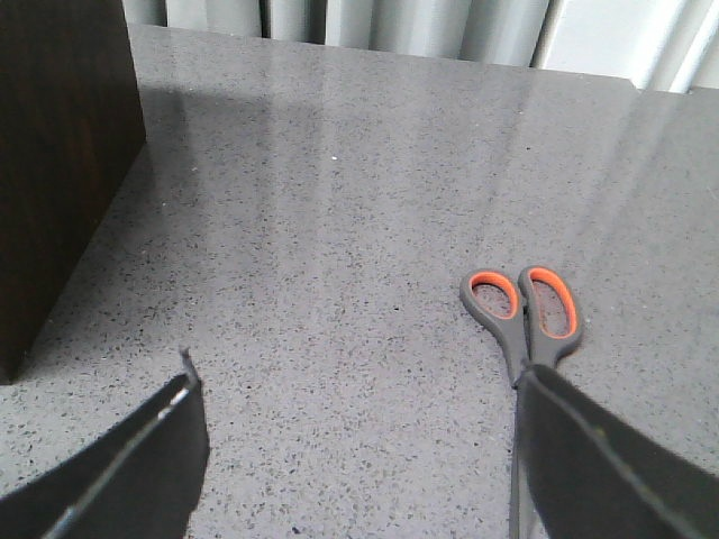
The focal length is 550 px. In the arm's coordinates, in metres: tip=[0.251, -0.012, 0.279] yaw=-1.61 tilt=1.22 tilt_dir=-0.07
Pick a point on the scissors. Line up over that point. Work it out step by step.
Scissors: pixel (528, 343)
Spot straight below the gripper: below the picture
Gap right in the picture ≈ 0.119 m
Gap up in the picture ≈ 0.158 m
Picture right, in the arm's axes = (cos(yaw), sin(yaw)) = (cos(-1.61), sin(-1.61)) = (-0.039, -0.999)
Picture up, in the arm's axes = (-sin(yaw), cos(yaw)) = (0.999, -0.039)
Move = gap right × picture right + gap up × picture up = 0.119 × (-0.039, -0.999) + 0.158 × (0.999, -0.039) = (0.153, -0.125) m
Target = tip + move = (0.251, -0.012) + (0.153, -0.125) = (0.404, -0.137) m
Distance to move = √(0.153² + (-0.125)²) = 0.198 m
Lined up already (within 0.02 m)? 0.198 ≥ 0.02, so no
